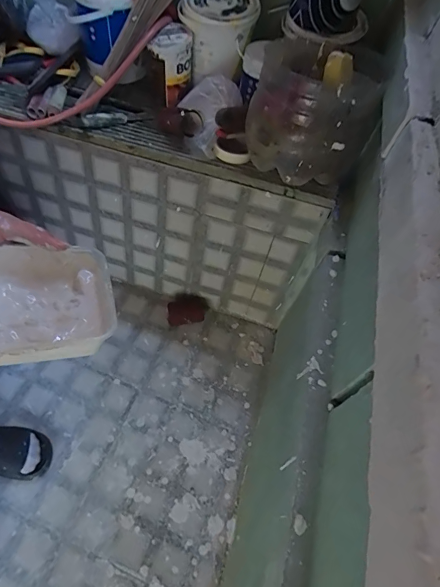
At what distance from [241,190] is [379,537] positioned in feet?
2.31

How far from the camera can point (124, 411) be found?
1045mm

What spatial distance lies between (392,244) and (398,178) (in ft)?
0.33

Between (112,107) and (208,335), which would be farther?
(208,335)

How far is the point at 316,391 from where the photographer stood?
0.61 meters

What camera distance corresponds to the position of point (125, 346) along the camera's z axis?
3.767ft

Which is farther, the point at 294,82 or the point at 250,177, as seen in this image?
the point at 250,177

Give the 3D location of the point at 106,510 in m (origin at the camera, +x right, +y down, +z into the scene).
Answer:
(-0.277, 0.530, 0.904)

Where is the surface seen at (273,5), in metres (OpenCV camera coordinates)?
(0.113, -0.631, 0.862)

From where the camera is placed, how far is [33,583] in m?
0.81

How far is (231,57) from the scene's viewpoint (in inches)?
33.53

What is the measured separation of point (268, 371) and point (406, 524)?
88.3cm

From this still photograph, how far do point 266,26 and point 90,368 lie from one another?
3.179ft

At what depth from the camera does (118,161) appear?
88.9cm

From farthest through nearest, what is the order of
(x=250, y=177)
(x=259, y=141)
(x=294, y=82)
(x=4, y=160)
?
(x=4, y=160) → (x=250, y=177) → (x=259, y=141) → (x=294, y=82)

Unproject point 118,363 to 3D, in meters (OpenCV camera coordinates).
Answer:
(-0.305, 0.210, 1.112)

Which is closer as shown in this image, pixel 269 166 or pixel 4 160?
pixel 269 166

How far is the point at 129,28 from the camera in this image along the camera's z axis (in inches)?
32.79

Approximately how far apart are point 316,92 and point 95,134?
48.6 cm

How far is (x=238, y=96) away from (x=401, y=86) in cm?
36.7

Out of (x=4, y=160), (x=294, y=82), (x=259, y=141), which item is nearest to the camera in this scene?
(x=294, y=82)

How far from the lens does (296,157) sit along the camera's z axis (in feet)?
2.39

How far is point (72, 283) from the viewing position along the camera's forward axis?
0.39 meters
